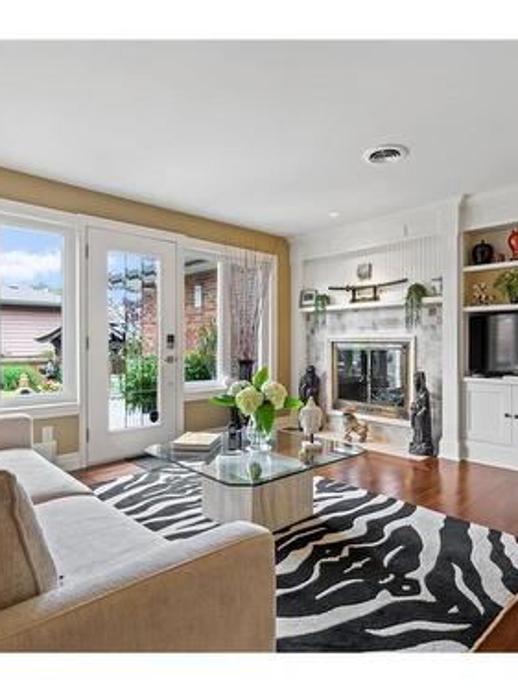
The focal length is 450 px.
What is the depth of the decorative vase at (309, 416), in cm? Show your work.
Edge pixels: (308, 397), (312, 441)
True span ≈ 26.6 cm
Span in pixels = √((312 − 308)² + (441 − 397)²) = 44 px
Depth = focal length × true span ÷ span in pixels = 450 × 26.6 ÷ 44 = 272.0 cm
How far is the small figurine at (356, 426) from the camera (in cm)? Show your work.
Edge pixels: (352, 409), (352, 442)
True span ≈ 34.9 cm
Span in pixels = 442 − 409 = 33 px
Depth = focal length × true span ÷ span in pixels = 450 × 34.9 ÷ 33 = 475.9 cm
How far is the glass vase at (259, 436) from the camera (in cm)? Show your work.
Edge pixels: (253, 416), (253, 452)
True span ≈ 21.7 cm
Span in pixels = 452 − 416 = 36 px
Depth = focal length × true span ÷ span in pixels = 450 × 21.7 ÷ 36 = 271.2 cm
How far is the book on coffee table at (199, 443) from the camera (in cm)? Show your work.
Edge pixels: (171, 442), (221, 441)
True span ≈ 30.3 cm
Span in pixels = √((221 − 171)² + (442 − 441)²) = 50 px
Depth = focal length × true span ÷ span in pixels = 450 × 30.3 ÷ 50 = 272.7 cm
